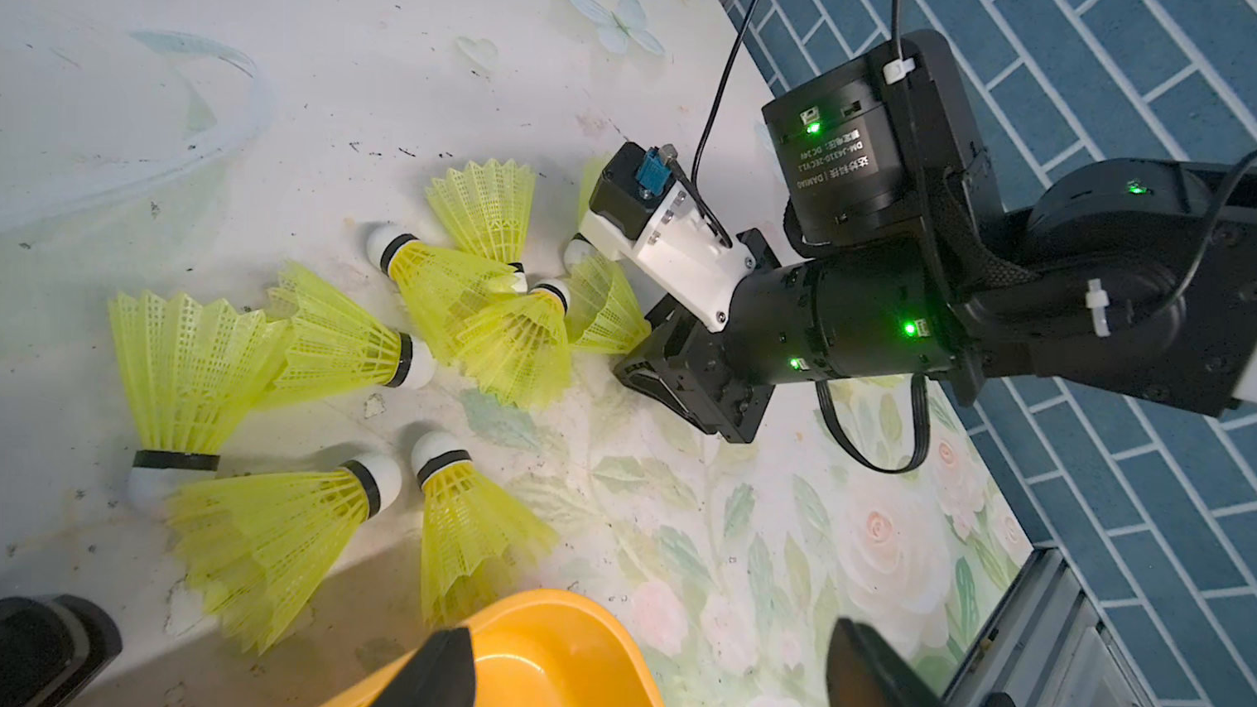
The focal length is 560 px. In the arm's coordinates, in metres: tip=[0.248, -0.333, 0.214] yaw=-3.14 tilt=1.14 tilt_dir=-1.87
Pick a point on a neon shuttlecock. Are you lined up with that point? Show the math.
Neon shuttlecock: at (267, 530)
Where the gripper would land if lowered vertically: (391, 682)
Gap right in the picture ≈ -0.062 m
Gap up in the picture ≈ 0.039 m
Picture right, in the arm's axes = (cos(yaw), sin(yaw)) = (cos(-3.14), sin(-3.14)) = (-1.000, -0.002)
Picture up, in the arm's axes = (-sin(yaw), cos(yaw)) = (0.002, -1.000)
Move = gap right · picture right + gap up · picture up = -0.062 · (-1.000, -0.002) + 0.039 · (0.002, -1.000) = (0.062, -0.039) m
New position = tip + move = (0.248, -0.333) + (0.062, -0.039) = (0.310, -0.372) m
Length of the move = √(0.062² + (-0.039)²) = 0.073 m
Lined up (within 0.02 m)? 0.073 ≥ 0.02, so no
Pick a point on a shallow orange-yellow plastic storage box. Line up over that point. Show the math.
Shallow orange-yellow plastic storage box: at (565, 689)
Where the gripper would land if lowered vertically: (391, 682)
Gap right in the picture ≈ 0.076 m
Gap up in the picture ≈ -0.002 m
Picture right, in the arm's axes = (cos(yaw), sin(yaw)) = (cos(-3.14), sin(-3.14)) = (-1.000, -0.002)
Picture up, in the arm's axes = (-sin(yaw), cos(yaw)) = (0.002, -1.000)
Move = gap right · picture right + gap up · picture up = 0.076 · (-1.000, -0.002) + (-0.002) · (0.002, -1.000) = (-0.076, 0.002) m
New position = tip + move = (0.248, -0.333) + (-0.076, 0.002) = (0.172, -0.331) m
Length of the move = √((-0.076)² + 0.002²) = 0.076 m
Lined up before the move (within 0.02 m)? 0.076 ≥ 0.02, so no
